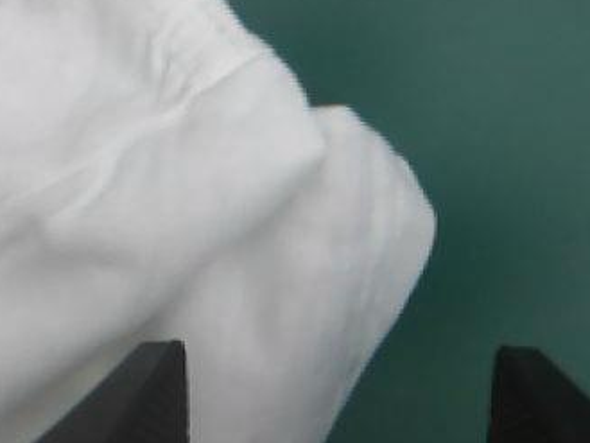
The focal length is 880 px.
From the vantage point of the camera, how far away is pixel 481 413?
0.576 ft

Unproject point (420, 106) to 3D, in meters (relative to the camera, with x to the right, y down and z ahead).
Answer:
(0.023, -0.021, 0.164)

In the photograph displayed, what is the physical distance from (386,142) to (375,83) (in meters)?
0.01

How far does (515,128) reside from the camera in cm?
16.4

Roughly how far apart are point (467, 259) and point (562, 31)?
0.05 metres

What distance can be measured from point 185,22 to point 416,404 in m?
0.09

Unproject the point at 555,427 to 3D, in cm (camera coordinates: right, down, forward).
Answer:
(2.8, 2.2, 9.5)

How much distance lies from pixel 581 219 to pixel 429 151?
0.105 feet

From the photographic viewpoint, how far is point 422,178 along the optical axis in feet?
0.55

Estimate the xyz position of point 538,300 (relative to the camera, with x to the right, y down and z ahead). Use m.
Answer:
(0.047, 0.015, 0.169)

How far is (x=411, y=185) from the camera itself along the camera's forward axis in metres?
0.17

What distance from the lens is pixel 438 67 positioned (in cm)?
16.2

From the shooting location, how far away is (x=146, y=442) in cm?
10.1

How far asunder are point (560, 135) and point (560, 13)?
23mm

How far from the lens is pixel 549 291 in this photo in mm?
169

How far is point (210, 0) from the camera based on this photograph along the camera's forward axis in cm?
16.2

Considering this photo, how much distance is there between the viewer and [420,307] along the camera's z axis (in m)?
0.17
